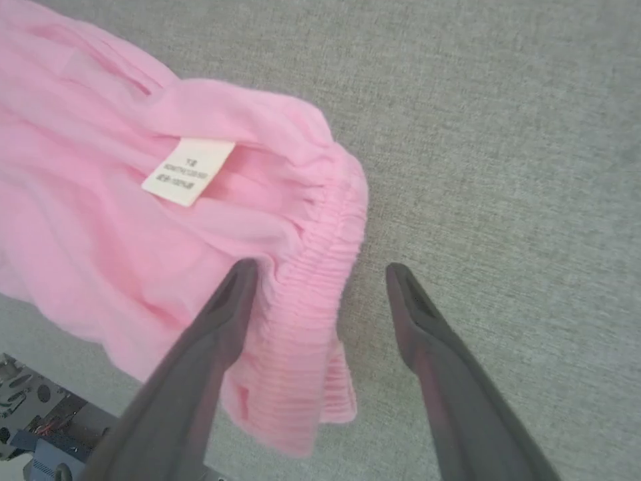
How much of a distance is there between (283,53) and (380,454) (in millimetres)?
184

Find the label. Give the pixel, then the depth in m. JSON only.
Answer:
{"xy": [187, 171], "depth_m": 0.131}

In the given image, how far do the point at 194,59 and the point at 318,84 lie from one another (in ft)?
0.207

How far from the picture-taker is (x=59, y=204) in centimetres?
15.2

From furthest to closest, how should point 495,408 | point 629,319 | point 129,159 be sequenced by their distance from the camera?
point 129,159, point 629,319, point 495,408

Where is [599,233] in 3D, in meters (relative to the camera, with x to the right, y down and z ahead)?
(0.101, -0.003, 0.120)

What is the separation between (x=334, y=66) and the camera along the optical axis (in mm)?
138

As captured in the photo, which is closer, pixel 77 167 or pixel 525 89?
pixel 525 89

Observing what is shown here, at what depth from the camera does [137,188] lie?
14.3 centimetres

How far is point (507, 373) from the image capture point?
131 mm

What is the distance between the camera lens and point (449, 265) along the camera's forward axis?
0.134 meters

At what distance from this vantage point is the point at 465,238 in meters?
0.132

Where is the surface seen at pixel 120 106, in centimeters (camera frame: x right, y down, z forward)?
(-9.4, -6.3, 14.8)

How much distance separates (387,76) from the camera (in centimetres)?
13.5

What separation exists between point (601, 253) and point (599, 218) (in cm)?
1.3

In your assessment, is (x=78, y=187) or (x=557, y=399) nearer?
(x=557, y=399)

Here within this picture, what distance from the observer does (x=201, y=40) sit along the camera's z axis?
0.151 m

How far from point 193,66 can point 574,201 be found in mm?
170
